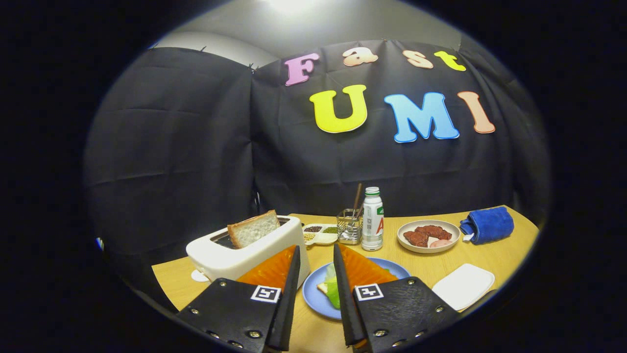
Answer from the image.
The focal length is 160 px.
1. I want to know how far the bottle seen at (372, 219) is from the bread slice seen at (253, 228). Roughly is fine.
288 mm
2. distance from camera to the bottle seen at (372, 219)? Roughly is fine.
386 mm
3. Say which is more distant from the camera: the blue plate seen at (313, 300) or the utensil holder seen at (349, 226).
the utensil holder
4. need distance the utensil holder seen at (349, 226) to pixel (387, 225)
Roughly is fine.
196 mm
